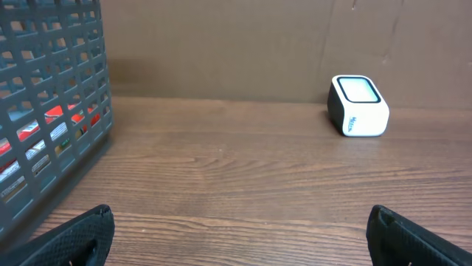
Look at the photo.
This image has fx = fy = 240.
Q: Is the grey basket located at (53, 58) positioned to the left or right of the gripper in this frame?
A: Pretty sure it's left.
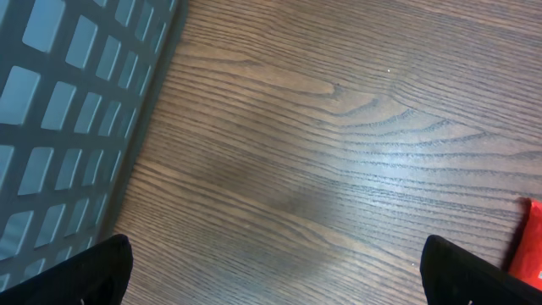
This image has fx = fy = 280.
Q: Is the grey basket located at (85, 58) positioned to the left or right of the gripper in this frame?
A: Pretty sure it's left.
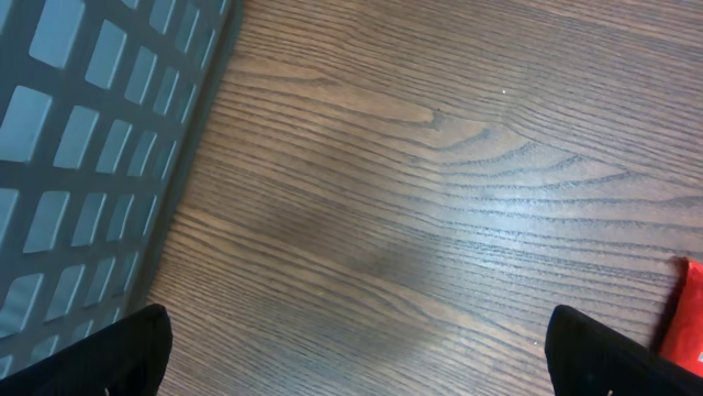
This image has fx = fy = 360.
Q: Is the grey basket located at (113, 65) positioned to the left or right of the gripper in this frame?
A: Pretty sure it's left.
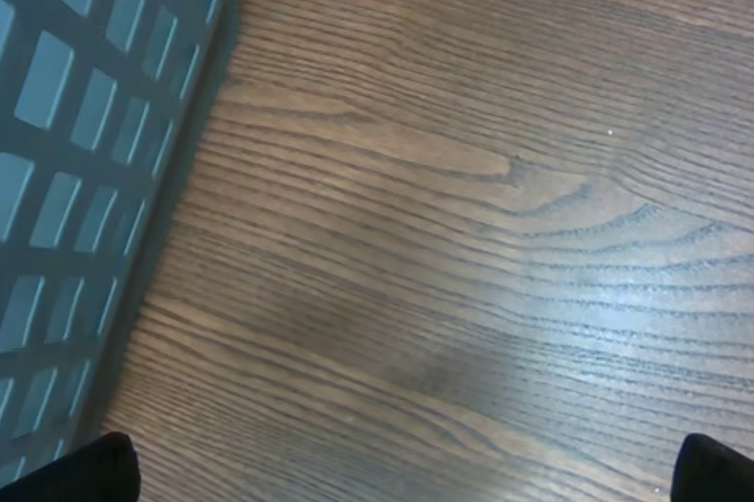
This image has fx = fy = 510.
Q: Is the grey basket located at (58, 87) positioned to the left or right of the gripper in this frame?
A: Pretty sure it's left.
